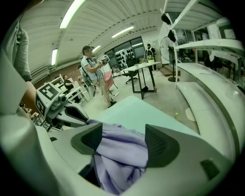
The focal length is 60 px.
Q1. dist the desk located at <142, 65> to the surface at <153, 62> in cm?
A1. Straight-line distance, the desk located at <142, 65> to the surface at <153, 62>: 26.7 cm.

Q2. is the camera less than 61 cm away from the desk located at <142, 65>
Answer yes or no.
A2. no

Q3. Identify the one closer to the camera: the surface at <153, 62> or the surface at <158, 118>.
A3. Between the surface at <158, 118> and the surface at <153, 62>, the nearer to the camera turns out to be the surface at <158, 118>.

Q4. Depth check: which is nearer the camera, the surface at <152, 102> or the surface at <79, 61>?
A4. Comparing the surface at <152, 102> and the surface at <79, 61>, the smaller distance from the camera belongs to the surface at <152, 102>.

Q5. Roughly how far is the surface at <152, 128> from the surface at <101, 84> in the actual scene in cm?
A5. The estimated distance from the surface at <101, 84> to the surface at <152, 128> is 131.8 cm.

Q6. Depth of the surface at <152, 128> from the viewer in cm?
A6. The distance between the lens and the surface at <152, 128> is 6.8 cm.

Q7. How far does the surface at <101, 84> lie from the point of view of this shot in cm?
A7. The surface at <101, 84> appears at a camera distance of 124.4 cm.

